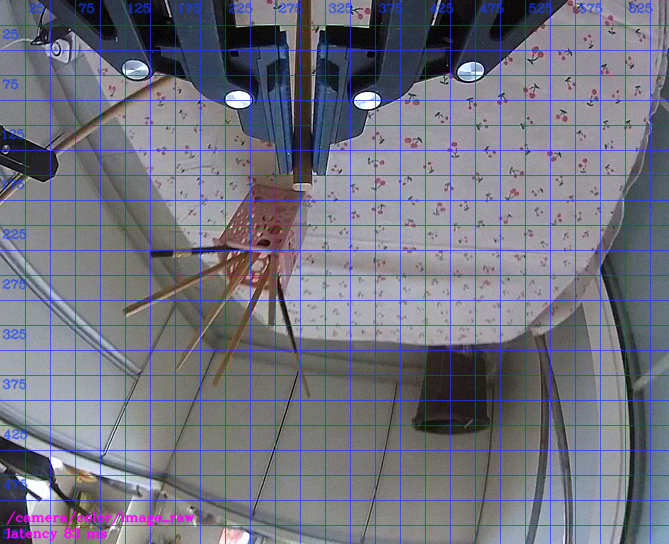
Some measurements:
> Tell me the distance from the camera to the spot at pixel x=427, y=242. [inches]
Looks like 15.7 inches.
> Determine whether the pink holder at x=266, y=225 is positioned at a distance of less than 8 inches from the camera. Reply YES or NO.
NO.
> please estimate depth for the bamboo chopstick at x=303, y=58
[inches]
About 4.1 inches from the camera.
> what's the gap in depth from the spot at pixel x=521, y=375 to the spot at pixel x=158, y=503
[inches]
Looks like 14.3 inches.
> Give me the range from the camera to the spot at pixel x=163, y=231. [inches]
36.4 inches or so.
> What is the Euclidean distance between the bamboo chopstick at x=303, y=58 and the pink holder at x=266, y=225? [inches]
roughly 9.5 inches
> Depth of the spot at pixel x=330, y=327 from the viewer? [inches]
23.6 inches, roughly.
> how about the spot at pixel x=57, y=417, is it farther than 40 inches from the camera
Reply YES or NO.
NO.
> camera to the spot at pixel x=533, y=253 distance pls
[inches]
It's about 14.7 inches away.
